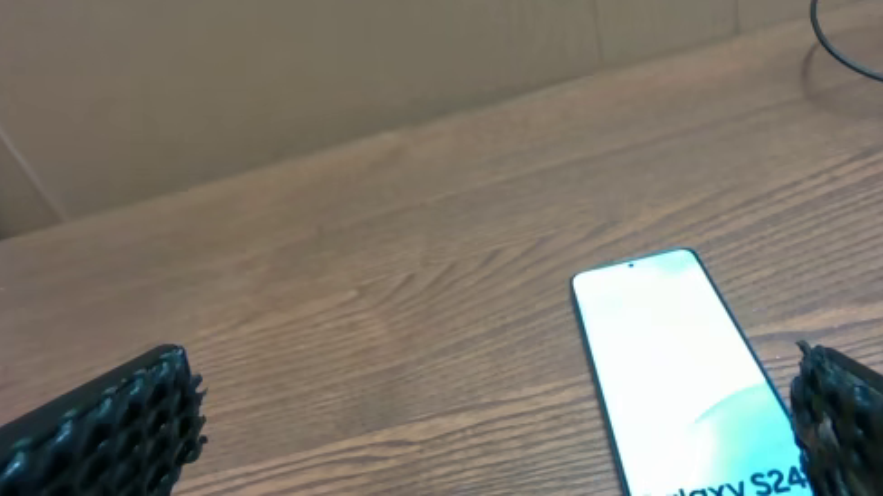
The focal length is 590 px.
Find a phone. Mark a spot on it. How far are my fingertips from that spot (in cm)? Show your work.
Where the fingertips would meet: pixel (473, 379), depth ≈ 9.5 cm
Phone: pixel (692, 406), depth ≈ 25.9 cm
Ahead = object depth − fingertip depth = 25.9 − 9.5 = 16.4 cm
Right of the fingertips ≈ 9.5 cm
Down from the fingertips ≈ 7.0 cm
Total distance = √(ahead² + right² + down²) = √(16.4² + 9.5² + 7.0²) = 20.2 cm
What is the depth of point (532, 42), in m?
0.613
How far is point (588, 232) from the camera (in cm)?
39.6
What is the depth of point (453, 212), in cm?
46.1
